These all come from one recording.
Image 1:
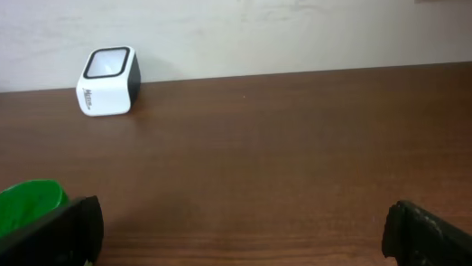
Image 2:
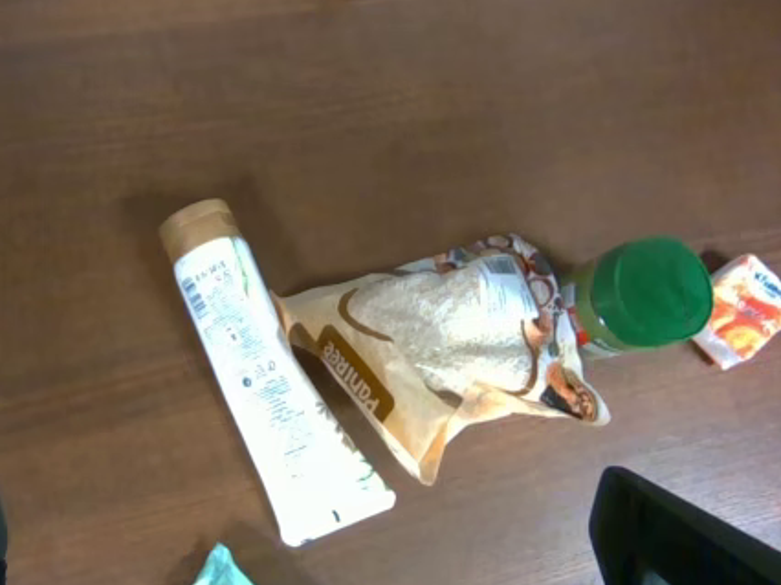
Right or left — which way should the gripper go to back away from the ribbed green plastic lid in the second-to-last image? right
